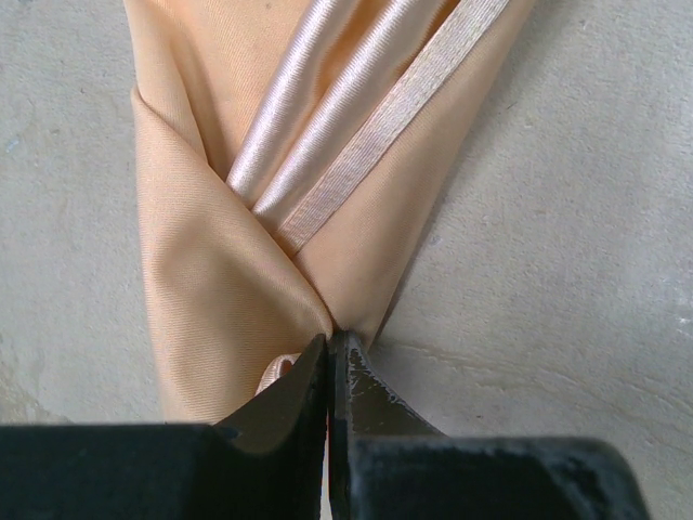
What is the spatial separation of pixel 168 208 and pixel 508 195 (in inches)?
3.72

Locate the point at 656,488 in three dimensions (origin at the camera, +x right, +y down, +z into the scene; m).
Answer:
(0.091, 0.067, 0.132)

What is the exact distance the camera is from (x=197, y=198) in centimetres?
13.0

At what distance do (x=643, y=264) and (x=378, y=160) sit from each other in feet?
0.248

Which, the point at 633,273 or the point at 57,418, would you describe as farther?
the point at 57,418

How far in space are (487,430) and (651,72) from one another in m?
0.110

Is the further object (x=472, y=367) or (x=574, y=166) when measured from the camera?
(x=472, y=367)

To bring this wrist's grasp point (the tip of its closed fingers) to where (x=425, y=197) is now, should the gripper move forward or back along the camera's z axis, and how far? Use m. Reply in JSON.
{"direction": "back", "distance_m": 0.019}

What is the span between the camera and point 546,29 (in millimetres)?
116

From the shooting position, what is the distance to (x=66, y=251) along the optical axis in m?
0.187

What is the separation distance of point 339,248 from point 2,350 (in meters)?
0.178

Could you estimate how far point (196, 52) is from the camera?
0.454ft

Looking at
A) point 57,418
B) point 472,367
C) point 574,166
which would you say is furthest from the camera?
point 57,418

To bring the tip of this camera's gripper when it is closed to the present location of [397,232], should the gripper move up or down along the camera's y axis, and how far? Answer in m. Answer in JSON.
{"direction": "up", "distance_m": 0.034}

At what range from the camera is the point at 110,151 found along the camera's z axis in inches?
6.63

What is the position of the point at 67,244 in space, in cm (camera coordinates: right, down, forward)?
(-11.0, -0.6, 18.5)

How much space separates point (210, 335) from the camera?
0.135 meters

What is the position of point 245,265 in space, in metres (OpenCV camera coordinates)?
(-0.029, 0.002, 0.135)

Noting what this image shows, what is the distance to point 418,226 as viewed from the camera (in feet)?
0.440

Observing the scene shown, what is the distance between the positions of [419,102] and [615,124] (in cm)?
5.0

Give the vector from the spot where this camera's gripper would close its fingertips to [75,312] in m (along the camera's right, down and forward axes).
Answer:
(-0.108, -0.005, 0.044)

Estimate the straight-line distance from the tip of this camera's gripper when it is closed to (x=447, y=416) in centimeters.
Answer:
4.3

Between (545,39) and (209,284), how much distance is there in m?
0.111

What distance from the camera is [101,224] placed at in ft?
0.583

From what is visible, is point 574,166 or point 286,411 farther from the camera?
point 574,166

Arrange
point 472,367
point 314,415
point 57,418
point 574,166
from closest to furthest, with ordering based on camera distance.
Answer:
1. point 314,415
2. point 574,166
3. point 472,367
4. point 57,418

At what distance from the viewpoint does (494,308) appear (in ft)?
0.446
